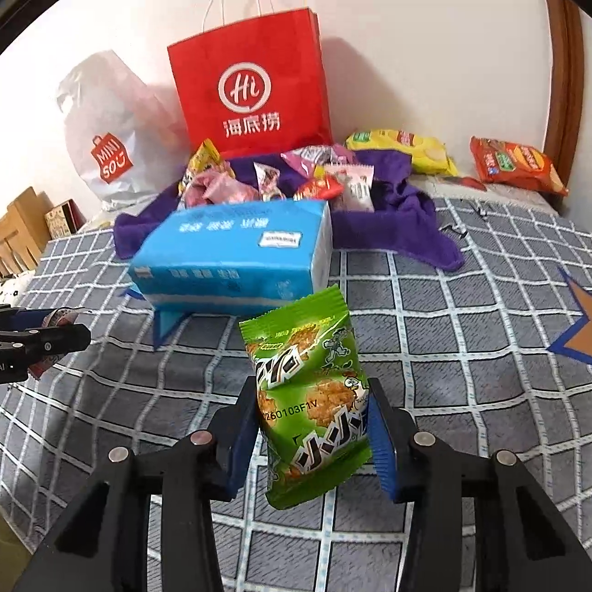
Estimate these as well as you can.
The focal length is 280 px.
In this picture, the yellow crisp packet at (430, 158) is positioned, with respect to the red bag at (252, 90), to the right.
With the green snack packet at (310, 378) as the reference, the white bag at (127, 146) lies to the left in the picture.
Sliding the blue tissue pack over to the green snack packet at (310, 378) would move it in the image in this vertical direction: down.
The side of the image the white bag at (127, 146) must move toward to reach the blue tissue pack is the right.
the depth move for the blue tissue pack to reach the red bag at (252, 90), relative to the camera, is farther
